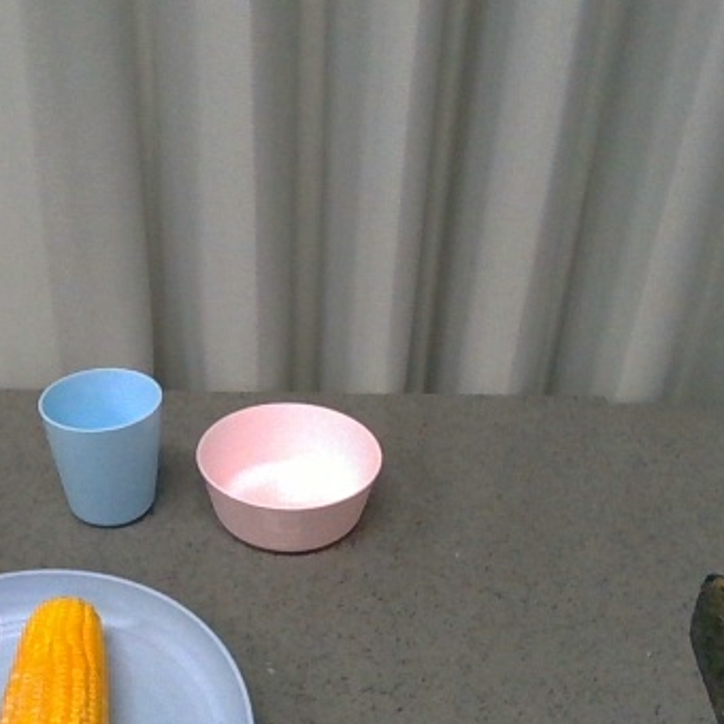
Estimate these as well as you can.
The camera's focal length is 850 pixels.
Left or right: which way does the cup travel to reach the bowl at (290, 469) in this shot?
right
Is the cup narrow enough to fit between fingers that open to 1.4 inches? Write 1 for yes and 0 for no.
0
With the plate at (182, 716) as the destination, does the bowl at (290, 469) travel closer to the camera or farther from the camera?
closer
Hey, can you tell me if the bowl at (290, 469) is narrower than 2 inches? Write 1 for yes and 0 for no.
0
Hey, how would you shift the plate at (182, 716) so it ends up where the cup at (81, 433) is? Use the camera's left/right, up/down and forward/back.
left by 2.7 inches, up by 5.3 inches, forward by 3.7 inches
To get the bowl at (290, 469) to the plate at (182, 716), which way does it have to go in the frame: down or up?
down
